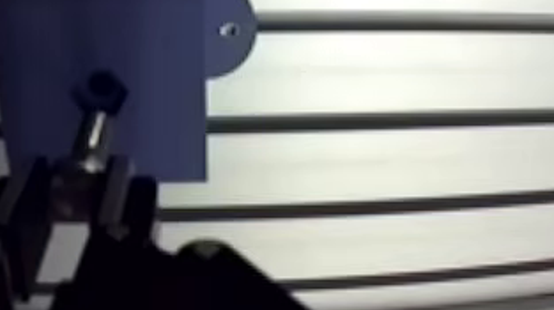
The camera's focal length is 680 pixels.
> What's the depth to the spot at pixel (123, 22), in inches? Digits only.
8.5
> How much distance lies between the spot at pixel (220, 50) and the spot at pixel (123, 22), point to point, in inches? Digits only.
2.9
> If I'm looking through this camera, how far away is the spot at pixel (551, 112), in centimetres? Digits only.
34.0
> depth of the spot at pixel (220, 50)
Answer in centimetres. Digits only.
28.6
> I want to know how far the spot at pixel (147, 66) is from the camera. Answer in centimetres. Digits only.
22.5
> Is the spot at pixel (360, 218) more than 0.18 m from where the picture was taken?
Yes.
